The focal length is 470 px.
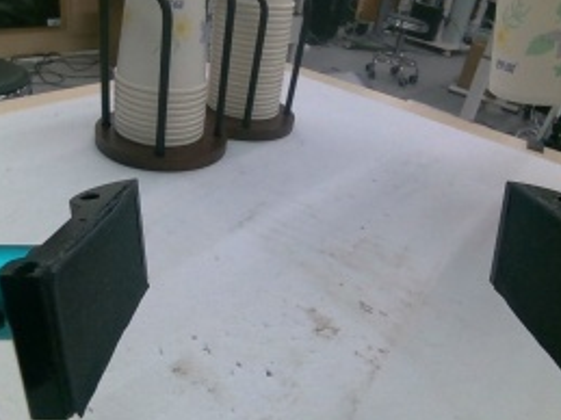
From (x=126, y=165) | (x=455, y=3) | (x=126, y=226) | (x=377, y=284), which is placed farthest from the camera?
(x=455, y=3)

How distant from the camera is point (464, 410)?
21.2 cm

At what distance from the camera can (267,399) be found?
0.200 metres

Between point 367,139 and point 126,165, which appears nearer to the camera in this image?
point 126,165

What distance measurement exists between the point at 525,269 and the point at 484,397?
15.3 cm

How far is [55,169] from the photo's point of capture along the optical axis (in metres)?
0.332

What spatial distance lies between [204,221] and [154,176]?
68 mm

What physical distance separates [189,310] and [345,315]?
0.270 ft

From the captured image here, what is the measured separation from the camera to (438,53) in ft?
14.745

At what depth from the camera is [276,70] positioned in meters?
0.425

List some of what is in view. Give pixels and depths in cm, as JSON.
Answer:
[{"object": "held cup", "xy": [557, 18], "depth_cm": 25.1}]

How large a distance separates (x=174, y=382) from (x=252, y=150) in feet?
0.827

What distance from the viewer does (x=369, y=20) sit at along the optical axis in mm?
4245

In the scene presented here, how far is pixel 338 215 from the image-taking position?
0.343 metres

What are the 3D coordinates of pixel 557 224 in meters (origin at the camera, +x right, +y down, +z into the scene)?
(0.050, 0.003, 0.085)

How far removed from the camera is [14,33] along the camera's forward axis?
2.496 m

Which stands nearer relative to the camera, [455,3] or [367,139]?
[367,139]

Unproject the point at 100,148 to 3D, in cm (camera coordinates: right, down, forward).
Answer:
(-14.0, -4.8, 36.3)
